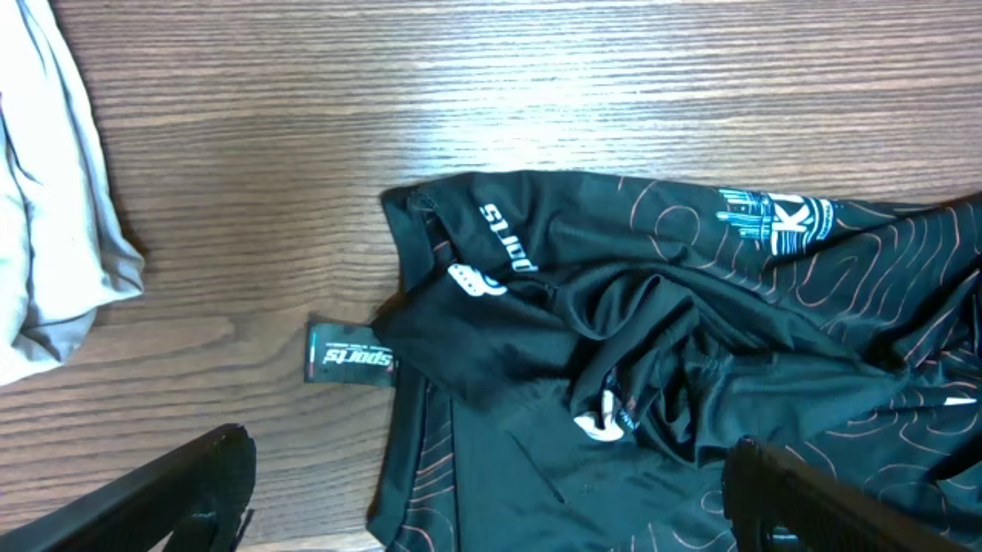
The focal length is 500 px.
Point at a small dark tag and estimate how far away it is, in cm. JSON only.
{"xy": [349, 359], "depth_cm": 24.5}
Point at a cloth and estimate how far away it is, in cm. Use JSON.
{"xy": [69, 259], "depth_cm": 18.9}
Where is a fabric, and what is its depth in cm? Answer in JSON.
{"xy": [700, 315], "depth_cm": 26.0}
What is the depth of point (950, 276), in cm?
28.0
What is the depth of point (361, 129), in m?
0.23
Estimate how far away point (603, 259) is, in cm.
24.8
